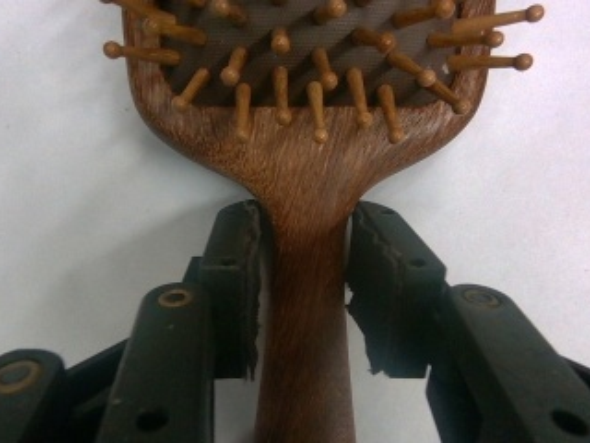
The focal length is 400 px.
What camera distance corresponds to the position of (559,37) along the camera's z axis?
110 millimetres

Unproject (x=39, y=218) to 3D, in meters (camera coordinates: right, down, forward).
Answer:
(-0.069, -0.001, 0.102)

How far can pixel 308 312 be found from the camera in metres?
0.09

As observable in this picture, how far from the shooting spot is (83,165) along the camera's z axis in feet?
0.33

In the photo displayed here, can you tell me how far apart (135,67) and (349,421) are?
8.8 centimetres

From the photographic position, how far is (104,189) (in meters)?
0.10

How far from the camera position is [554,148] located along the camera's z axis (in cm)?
11.4

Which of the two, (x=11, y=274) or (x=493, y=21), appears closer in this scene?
(x=493, y=21)

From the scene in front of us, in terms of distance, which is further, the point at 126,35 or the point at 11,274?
the point at 11,274

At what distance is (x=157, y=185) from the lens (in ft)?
0.34

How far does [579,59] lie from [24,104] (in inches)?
5.78

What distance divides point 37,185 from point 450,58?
103 millimetres

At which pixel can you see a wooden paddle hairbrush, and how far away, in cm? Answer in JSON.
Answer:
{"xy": [310, 167], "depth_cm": 8.4}

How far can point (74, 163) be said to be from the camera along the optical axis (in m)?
0.10

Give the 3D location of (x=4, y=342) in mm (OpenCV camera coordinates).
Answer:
(-81, 34, 106)

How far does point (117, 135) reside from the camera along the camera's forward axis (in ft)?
0.33

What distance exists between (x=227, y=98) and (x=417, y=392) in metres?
0.10

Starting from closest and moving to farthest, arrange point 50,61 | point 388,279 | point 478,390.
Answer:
point 478,390
point 388,279
point 50,61
